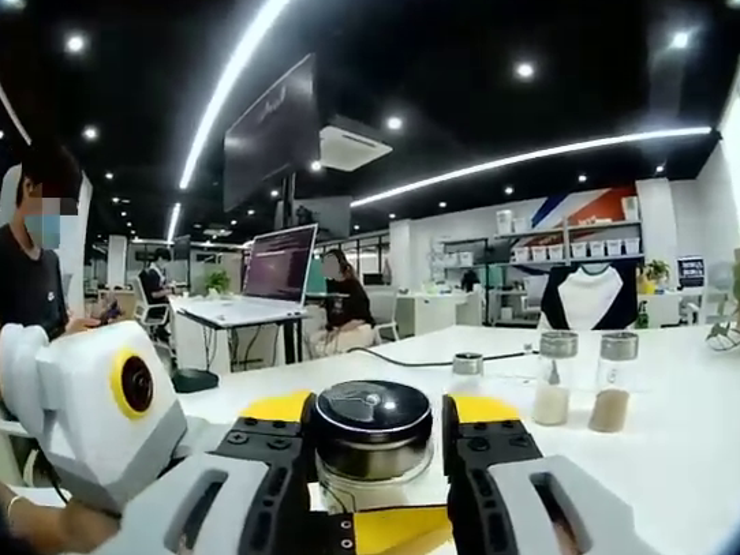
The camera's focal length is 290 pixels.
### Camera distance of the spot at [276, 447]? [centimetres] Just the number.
6.8

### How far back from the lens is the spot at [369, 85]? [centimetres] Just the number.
242.8

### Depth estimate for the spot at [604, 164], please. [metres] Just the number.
3.453

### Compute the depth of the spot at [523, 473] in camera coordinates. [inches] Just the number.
2.1

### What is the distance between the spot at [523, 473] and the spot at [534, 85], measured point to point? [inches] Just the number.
134.7

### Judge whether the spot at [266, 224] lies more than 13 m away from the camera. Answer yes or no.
No

